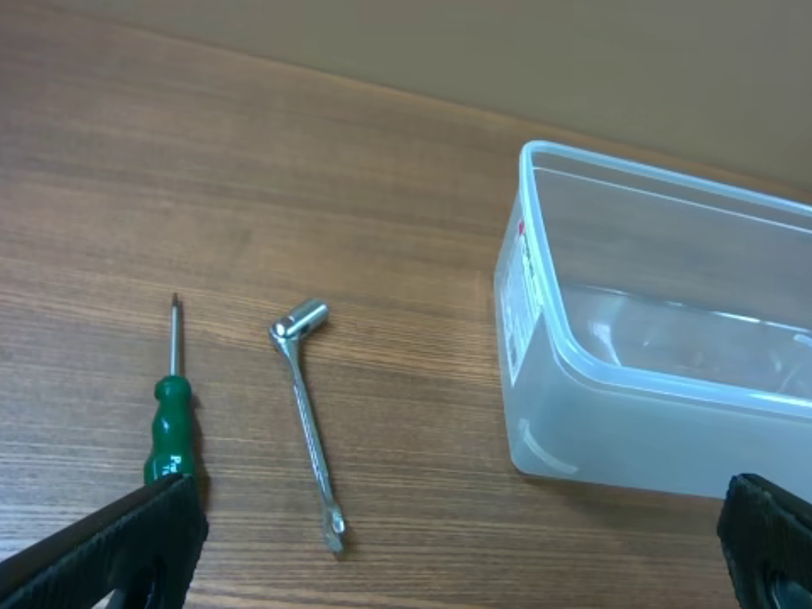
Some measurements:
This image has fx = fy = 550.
Q1. Operator question: is the metal wrench located at (305, 318) to the gripper's left in this view? (yes/no)
A1. yes

Q2. how far ahead of the gripper tips is the screwdriver located at (170, 459) along its axis
A2. 100 mm

Q3. Where does the screwdriver located at (170, 459) sit laterally compared with the fingertips?
A3. left by 119 mm

Q4. Along the approach axis only, how far from the fingertips to the metal wrench located at (305, 318)?
A4. 197 mm

